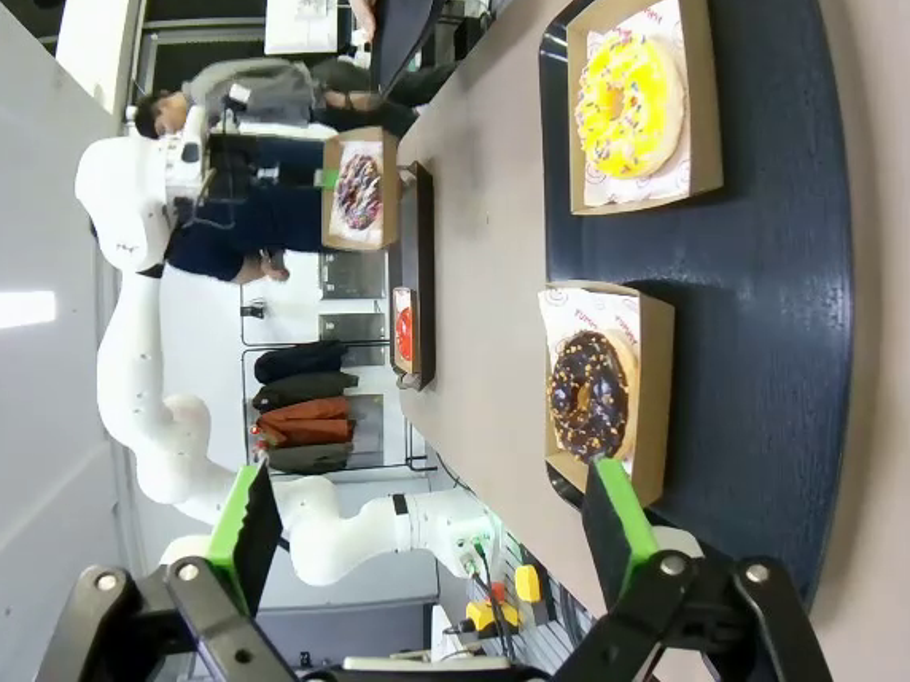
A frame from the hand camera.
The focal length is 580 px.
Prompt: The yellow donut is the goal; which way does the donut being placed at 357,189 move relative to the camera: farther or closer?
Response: Closer.

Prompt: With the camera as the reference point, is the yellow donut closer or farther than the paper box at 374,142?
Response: Closer.

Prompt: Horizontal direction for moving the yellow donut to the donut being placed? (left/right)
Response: Left.

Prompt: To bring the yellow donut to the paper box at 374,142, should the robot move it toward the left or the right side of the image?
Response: Left.

